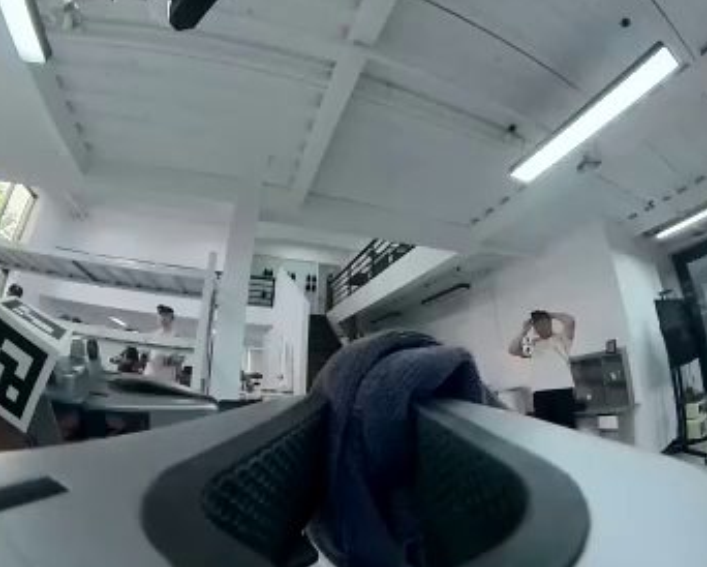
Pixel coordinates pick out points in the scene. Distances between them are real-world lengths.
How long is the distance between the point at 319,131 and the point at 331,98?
0.915ft

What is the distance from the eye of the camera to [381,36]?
1337mm

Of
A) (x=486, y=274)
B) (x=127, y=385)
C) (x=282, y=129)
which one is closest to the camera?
(x=127, y=385)

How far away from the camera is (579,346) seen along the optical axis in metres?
3.119

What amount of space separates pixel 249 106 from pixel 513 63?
1692mm

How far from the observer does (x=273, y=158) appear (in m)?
2.357

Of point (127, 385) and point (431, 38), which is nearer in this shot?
point (127, 385)

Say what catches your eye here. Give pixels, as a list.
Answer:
- cloth (375, 421)

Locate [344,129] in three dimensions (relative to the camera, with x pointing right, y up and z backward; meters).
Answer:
(-0.075, 1.072, -2.023)

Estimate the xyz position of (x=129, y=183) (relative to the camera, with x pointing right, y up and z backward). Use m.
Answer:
(-1.903, 0.794, -2.258)

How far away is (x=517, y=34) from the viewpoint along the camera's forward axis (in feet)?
4.034

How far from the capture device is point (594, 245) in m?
3.043

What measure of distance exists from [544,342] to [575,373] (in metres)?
0.848

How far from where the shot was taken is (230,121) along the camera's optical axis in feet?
6.417

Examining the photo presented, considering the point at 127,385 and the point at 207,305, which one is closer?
the point at 127,385

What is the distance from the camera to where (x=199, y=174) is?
98.28 inches

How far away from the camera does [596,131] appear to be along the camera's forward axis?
134.7 cm

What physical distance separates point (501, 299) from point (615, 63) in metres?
3.530
